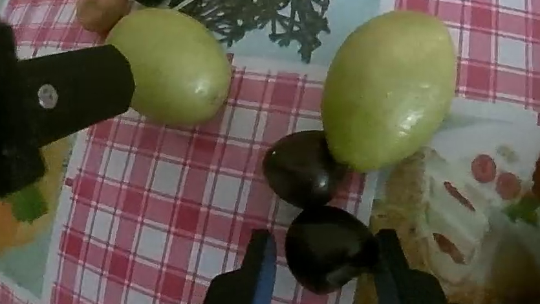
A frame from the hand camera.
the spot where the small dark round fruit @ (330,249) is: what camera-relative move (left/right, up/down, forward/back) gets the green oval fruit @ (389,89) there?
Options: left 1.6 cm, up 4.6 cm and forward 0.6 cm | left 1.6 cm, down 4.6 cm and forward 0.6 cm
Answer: left 1.6 cm, down 4.6 cm and forward 0.6 cm
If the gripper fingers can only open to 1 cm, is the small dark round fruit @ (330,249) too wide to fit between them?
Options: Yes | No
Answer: Yes
